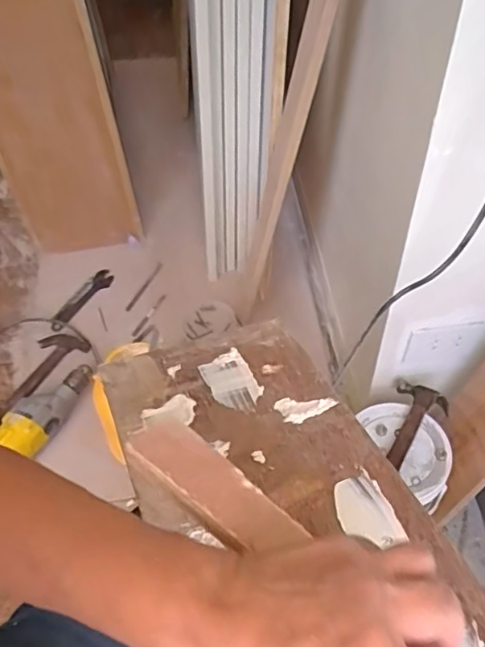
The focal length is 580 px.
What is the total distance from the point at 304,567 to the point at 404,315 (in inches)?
23.11

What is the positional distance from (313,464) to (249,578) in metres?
0.241

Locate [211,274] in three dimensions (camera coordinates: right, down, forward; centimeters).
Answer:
(-6.9, -10.8, 134.0)

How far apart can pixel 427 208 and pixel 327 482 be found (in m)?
0.364

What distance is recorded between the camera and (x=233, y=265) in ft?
4.406

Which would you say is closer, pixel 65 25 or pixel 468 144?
pixel 468 144

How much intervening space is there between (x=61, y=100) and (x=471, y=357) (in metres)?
1.016

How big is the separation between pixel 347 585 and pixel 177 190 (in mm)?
1599

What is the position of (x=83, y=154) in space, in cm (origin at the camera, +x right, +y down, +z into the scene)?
(-37.8, -39.7, 147.8)

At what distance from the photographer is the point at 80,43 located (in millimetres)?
1218

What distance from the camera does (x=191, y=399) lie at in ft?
1.887

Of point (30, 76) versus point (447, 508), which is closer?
point (447, 508)

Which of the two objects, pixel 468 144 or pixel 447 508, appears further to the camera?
pixel 447 508

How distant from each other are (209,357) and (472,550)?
0.656 metres

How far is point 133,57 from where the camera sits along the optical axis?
1867 millimetres

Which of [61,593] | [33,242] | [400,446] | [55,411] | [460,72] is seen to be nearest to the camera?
[61,593]

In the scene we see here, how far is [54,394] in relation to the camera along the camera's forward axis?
3.640 ft

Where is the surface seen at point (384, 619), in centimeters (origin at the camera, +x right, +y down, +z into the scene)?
(6.2, 12.9, 23.5)

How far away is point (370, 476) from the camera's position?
486 mm

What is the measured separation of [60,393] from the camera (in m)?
1.119

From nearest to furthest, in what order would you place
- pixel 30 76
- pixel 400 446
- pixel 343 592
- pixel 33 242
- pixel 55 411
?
pixel 343 592 < pixel 400 446 < pixel 55 411 < pixel 30 76 < pixel 33 242

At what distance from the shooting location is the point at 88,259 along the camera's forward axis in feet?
4.634

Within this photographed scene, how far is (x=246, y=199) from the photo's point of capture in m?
1.257
